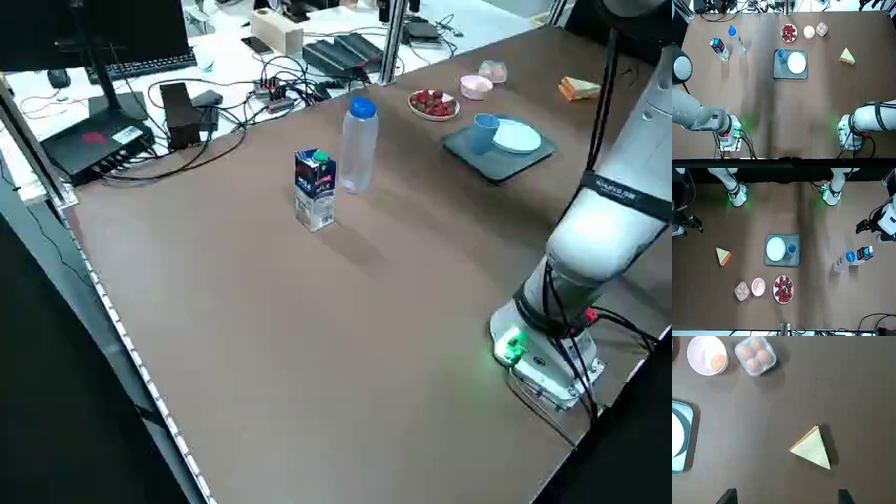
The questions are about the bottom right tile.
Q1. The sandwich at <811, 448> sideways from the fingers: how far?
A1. 48 mm right

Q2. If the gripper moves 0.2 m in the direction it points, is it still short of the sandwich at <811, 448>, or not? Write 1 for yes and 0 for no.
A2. 1

